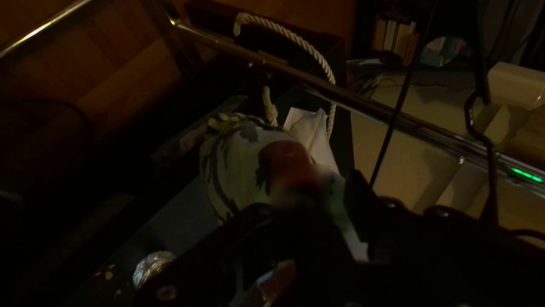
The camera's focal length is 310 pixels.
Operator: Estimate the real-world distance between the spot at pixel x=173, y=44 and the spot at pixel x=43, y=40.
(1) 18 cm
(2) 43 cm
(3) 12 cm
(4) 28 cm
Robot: 4
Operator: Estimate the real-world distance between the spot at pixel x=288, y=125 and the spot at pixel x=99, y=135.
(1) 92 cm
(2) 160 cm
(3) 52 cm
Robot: 3
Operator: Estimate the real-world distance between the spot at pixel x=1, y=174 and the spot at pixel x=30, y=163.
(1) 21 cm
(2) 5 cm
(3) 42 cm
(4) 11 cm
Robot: 2
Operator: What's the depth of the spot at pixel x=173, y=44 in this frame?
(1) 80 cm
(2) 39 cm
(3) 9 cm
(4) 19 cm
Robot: 1
